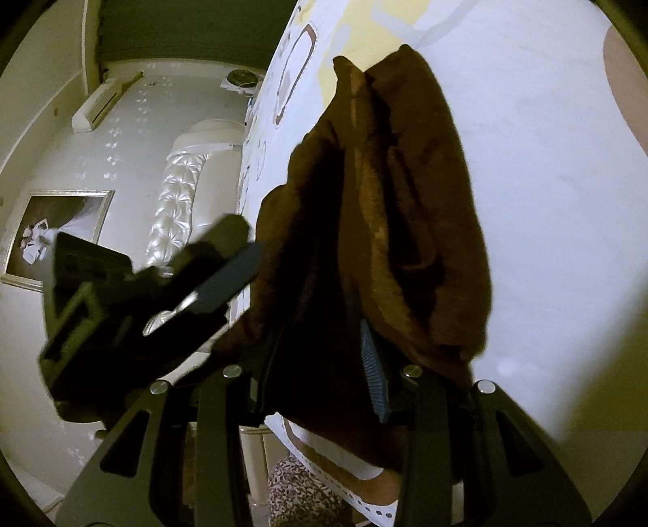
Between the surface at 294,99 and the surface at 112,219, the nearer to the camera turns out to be the surface at 294,99.
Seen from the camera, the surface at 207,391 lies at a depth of 6.3 centimeters.
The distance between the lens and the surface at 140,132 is 150.8 centimeters.
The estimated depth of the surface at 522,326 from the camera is 5.3 centimeters.
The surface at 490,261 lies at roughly 6.6 centimeters from the camera.
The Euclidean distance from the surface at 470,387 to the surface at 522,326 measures 2.7 centimeters.
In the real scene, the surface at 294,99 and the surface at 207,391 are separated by 42.1 centimeters, point to point.
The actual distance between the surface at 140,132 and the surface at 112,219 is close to 89.0 centimeters.
